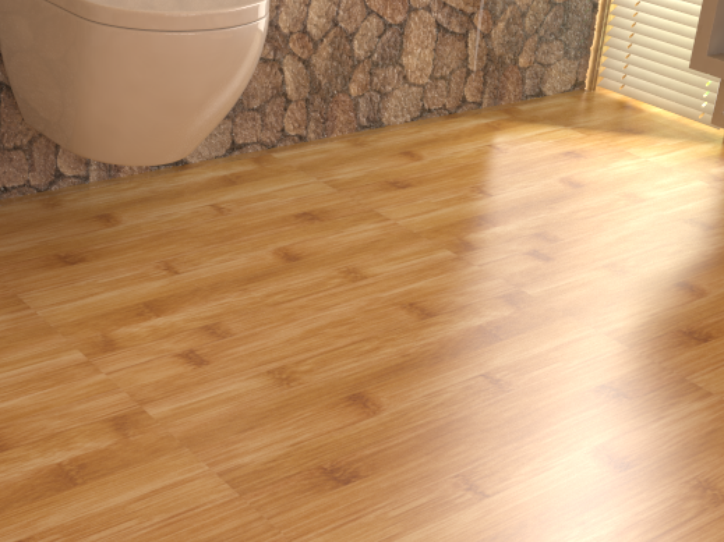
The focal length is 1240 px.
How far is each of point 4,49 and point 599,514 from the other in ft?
4.71

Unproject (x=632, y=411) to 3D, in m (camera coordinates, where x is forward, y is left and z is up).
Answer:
(2.01, -0.44, -0.23)

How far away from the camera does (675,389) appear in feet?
6.86

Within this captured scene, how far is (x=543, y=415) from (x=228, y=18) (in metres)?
0.85

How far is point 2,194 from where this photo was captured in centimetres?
253

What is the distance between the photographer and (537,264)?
2508 mm

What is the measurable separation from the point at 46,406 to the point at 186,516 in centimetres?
35

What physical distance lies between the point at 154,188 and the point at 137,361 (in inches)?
29.9

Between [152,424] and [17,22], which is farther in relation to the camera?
[17,22]

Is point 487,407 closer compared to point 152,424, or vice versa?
point 152,424

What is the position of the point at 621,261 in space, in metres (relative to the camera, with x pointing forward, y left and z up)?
(2.55, -0.53, 0.02)

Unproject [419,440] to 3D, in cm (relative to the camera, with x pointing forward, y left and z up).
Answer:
(188, -9, -26)

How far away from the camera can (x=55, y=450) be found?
5.80 feet

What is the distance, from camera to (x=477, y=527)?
1696mm

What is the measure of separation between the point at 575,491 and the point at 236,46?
0.95m

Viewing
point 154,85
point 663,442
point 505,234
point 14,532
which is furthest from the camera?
point 505,234

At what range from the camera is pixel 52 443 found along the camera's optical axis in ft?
5.85

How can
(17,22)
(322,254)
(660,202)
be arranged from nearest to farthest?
(17,22)
(322,254)
(660,202)

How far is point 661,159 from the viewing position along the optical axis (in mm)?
3153

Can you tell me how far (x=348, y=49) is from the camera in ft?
9.80

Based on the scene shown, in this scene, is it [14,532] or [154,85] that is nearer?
[14,532]

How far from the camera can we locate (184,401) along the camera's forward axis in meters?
1.92

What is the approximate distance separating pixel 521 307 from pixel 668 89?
54.9 inches
